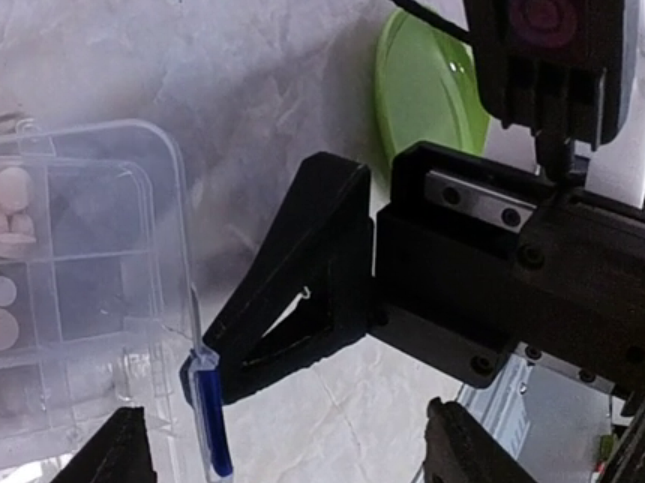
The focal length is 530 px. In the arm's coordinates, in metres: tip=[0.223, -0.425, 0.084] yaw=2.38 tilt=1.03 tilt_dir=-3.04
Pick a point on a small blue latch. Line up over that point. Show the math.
Small blue latch: at (209, 414)
Spot straight below the gripper: (202, 412)
Offset right in the picture ≈ 0.002 m
Offset up in the picture ≈ -0.001 m
Picture right, in the arm's axes = (cos(yaw), sin(yaw)) = (cos(2.38), sin(2.38)) = (-0.724, 0.690)
Picture up, in the arm's axes = (-sin(yaw), cos(yaw)) = (-0.690, -0.724)
Move = offset right × picture right + offset up × picture up = 0.002 × (-0.724, 0.690) + (-0.001) × (-0.690, -0.724) = (-0.001, 0.002) m
Target = tip + move = (0.223, -0.425) + (-0.001, 0.002) = (0.222, -0.423) m
Distance to move = √((-0.001)² + 0.002²) = 0.002 m
Already lined up (within 0.02 m)? 0.002 < 0.02, so yes
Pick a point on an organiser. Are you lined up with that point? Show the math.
Organiser: at (86, 260)
Spot straight below the gripper: (202, 412)
Offset right in the picture ≈ -0.010 m
Offset up in the picture ≈ 0.037 m
Picture right, in the arm's axes = (cos(yaw), sin(yaw)) = (cos(2.38), sin(2.38)) = (-0.724, 0.690)
Picture up, in the arm's axes = (-sin(yaw), cos(yaw)) = (-0.690, -0.724)
Move = offset right × picture right + offset up × picture up = -0.010 × (-0.724, 0.690) + 0.037 × (-0.690, -0.724) = (-0.018, -0.034) m
Target = tip + move = (0.223, -0.425) + (-0.018, -0.034) = (0.205, -0.459) m
Distance to move = √((-0.018)² + (-0.034)²) = 0.038 m
Lined up (within 0.02 m)? 0.038 ≥ 0.02, so no
